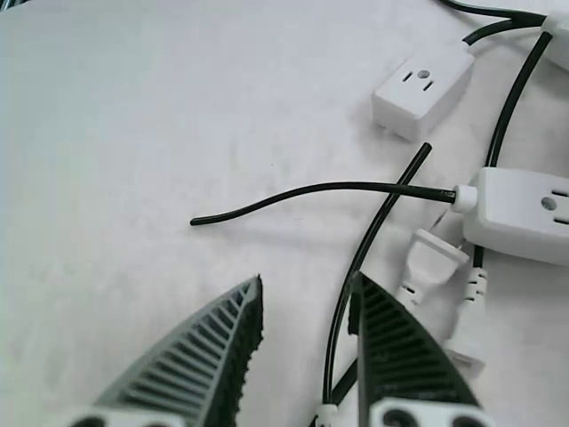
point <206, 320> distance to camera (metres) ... 0.107
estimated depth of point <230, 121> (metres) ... 0.265
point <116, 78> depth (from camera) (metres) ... 0.332
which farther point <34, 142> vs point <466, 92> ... point <34, 142>
